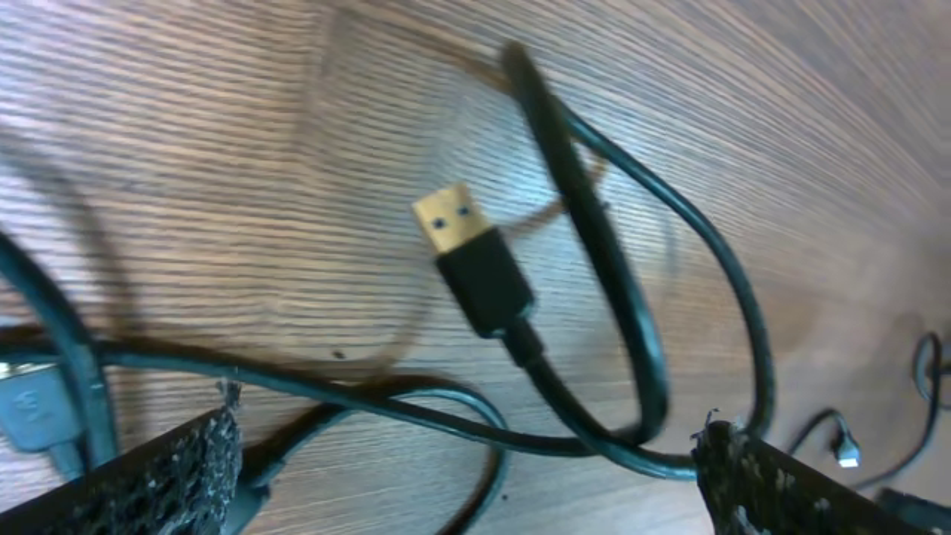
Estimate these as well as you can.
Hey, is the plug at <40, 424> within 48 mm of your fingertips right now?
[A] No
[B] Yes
[A]
